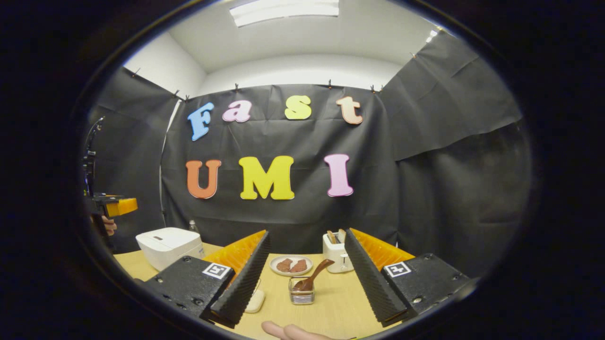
Which of these is closer to the viewer: the surface at (347,123) or the surface at (416,149)?
A: the surface at (347,123) B: the surface at (416,149)
-> B: the surface at (416,149)
Give me the range from the camera to the white toaster @ (336,252).
A: 1084 millimetres B: 529 millimetres C: 757 millimetres
-> B: 529 millimetres
For the surface at (332,104) and the wooden spoon @ (315,275), how much farther from the camera is the first?
A: 708 millimetres B: 335 millimetres C: 1495 millimetres D: 159 millimetres
-> A: 708 millimetres
From where this photo was taken, how far away is the surface at (201,104)?
A: 356 millimetres B: 1019 millimetres C: 603 millimetres
-> B: 1019 millimetres
How far is the surface at (382,276) from where the picture was taken?
A: 61 millimetres B: 30 millimetres
-> A: 61 millimetres
What is the distance between the camera and the surface at (352,71)?
A: 5832 millimetres B: 2723 millimetres C: 1271 millimetres
-> C: 1271 millimetres
Need depth of the surface at (310,133) from the camera.
A: 551 millimetres B: 293 millimetres C: 1943 millimetres D: 1034 millimetres
-> D: 1034 millimetres
